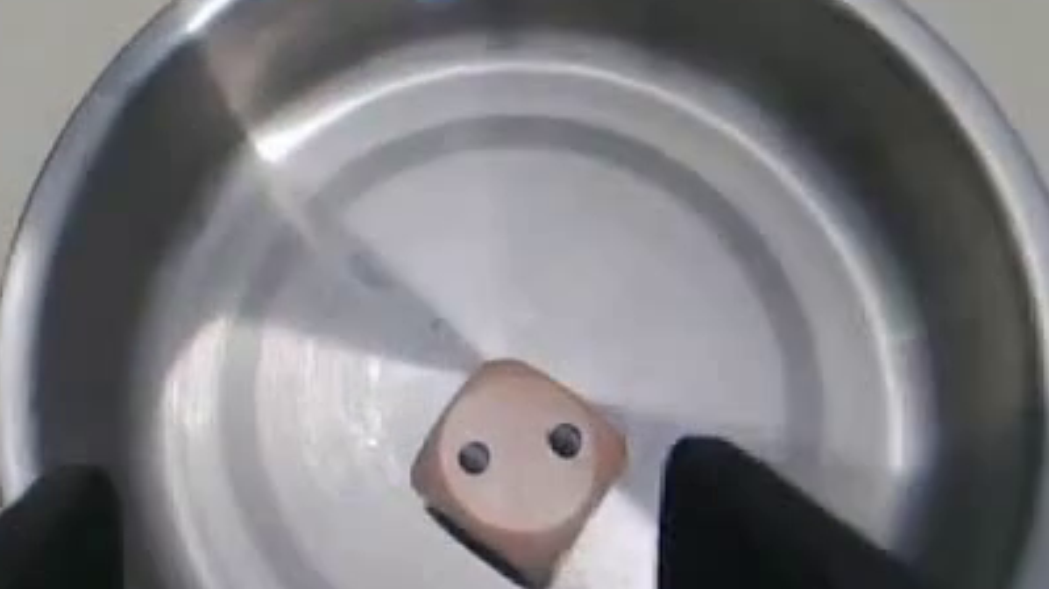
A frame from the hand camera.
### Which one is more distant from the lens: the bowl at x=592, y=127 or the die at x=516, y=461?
the bowl

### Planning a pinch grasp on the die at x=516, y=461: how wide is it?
2.9 centimetres

